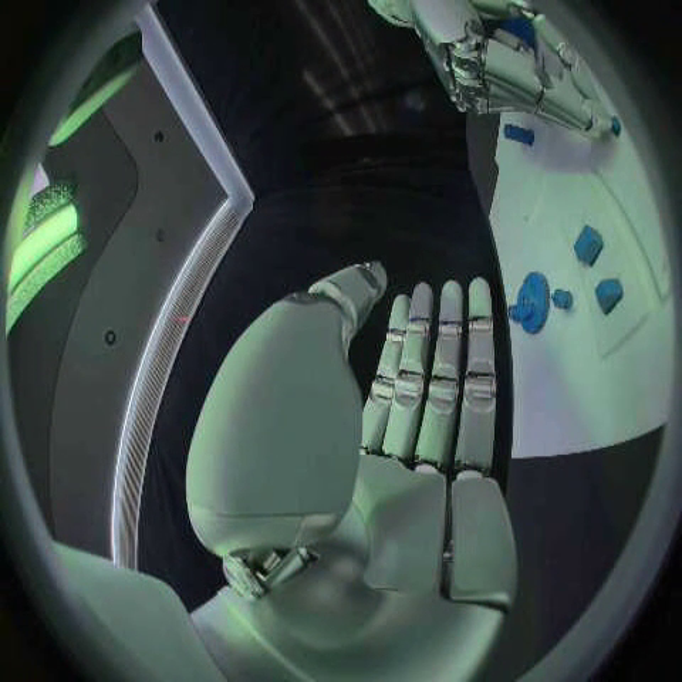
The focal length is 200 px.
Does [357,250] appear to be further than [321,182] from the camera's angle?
No

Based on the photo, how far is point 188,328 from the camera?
109.8cm

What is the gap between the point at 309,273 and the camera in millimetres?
851

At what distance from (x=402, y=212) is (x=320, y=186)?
61.6 centimetres

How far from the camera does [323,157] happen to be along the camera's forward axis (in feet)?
3.471

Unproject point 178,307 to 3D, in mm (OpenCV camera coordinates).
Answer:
(-1160, -176, 1033)

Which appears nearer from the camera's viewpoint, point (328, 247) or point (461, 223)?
point (461, 223)

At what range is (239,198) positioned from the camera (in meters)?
1.268

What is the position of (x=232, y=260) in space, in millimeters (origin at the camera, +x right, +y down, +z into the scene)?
(-783, -441, 1166)

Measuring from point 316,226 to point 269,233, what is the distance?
368 millimetres

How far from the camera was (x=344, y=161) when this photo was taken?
3.404 feet

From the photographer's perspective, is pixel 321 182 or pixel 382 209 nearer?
pixel 382 209

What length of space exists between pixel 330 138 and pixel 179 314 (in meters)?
1.394

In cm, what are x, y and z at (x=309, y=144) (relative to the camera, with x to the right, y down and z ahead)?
(-23.2, -105.4, 101.9)

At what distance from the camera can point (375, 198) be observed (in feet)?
2.840

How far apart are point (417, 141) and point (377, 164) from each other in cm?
27.1

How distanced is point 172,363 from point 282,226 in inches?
43.03

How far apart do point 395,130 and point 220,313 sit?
1.330 m

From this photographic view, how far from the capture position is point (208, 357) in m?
0.935

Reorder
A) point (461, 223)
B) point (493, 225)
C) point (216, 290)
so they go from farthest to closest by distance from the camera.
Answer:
1. point (216, 290)
2. point (461, 223)
3. point (493, 225)

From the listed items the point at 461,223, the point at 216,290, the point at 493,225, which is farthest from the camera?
the point at 216,290

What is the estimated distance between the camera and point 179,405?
90.9 cm

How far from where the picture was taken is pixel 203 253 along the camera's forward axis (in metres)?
1.131
